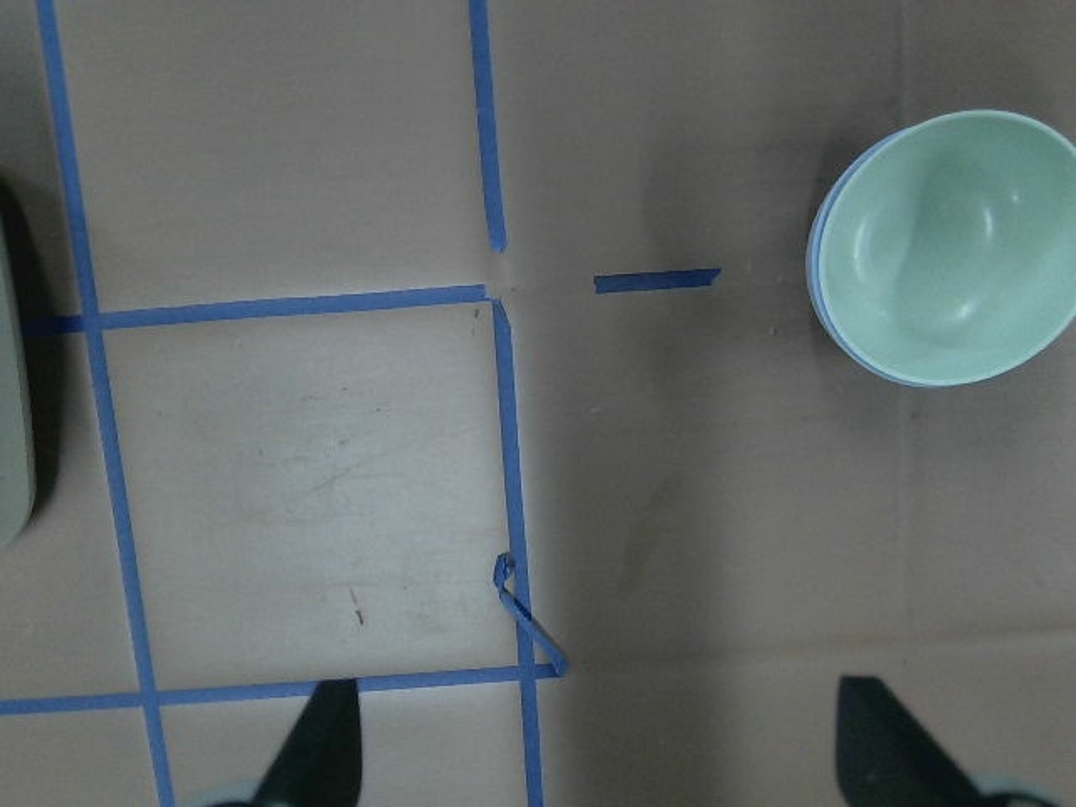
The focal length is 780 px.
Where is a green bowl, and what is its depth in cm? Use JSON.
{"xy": [942, 244], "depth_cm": 43.9}
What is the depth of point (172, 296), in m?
0.45
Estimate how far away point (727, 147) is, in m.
0.45
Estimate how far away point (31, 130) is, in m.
0.44
